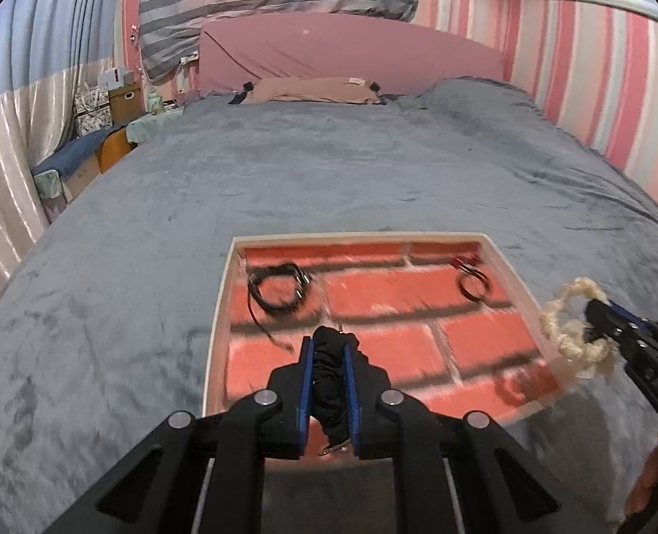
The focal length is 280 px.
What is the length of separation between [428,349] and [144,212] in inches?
18.79

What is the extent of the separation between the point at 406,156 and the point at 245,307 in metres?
0.552

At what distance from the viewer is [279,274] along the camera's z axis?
0.311 m

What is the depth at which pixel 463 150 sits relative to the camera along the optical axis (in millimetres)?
758

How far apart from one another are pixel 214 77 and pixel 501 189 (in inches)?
64.79

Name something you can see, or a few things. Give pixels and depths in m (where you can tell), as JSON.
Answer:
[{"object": "black scrunchie", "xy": [332, 372], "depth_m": 0.111}, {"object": "coiled black cord bracelet", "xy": [276, 290]}]

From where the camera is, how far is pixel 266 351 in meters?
0.240

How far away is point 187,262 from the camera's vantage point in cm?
32.2

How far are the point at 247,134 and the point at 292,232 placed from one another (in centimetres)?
51.1

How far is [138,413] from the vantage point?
17.6 centimetres

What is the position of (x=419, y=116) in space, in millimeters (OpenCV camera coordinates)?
(396, -659, 1067)

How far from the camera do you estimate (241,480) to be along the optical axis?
0.043 metres

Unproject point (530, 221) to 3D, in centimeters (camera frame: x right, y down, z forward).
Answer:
(40.9, -9.3, 46.0)

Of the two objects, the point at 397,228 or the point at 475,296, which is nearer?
the point at 475,296

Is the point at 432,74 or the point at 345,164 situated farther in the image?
the point at 432,74

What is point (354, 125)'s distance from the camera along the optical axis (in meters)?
0.832

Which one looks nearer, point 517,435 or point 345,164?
point 517,435

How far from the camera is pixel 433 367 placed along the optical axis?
0.233 metres
